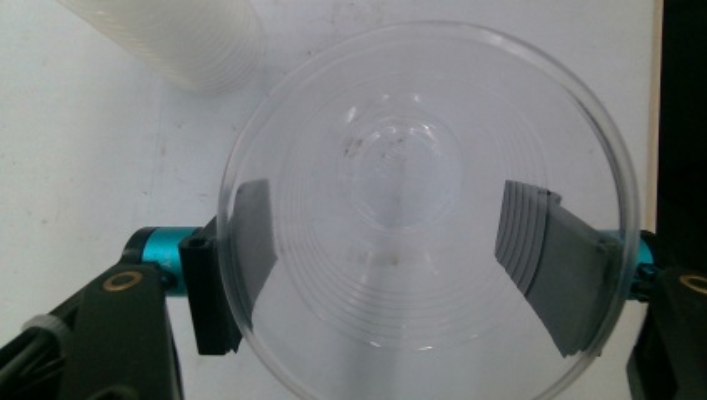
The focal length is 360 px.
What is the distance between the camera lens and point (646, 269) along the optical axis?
0.074m

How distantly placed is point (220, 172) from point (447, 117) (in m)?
0.150

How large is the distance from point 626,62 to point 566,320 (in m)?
0.207

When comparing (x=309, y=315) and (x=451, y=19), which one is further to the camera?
(x=451, y=19)

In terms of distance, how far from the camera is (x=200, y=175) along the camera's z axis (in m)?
0.229

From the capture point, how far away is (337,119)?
14.6 centimetres

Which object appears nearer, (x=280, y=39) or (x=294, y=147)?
(x=294, y=147)

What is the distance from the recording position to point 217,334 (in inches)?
3.12

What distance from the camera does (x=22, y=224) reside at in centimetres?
23.7

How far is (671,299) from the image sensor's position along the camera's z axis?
63 mm

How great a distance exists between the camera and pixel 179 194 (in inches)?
9.04

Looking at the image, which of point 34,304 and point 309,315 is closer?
point 309,315

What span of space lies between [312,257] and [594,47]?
211mm

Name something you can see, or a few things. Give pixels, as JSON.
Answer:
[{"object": "clear plastic cup", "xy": [429, 207]}]

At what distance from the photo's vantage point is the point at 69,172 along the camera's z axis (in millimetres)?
237

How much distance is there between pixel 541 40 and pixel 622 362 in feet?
0.632

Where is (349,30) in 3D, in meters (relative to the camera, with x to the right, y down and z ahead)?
(-0.003, -0.108, 0.229)

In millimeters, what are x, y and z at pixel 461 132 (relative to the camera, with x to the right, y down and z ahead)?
(42, -26, 141)
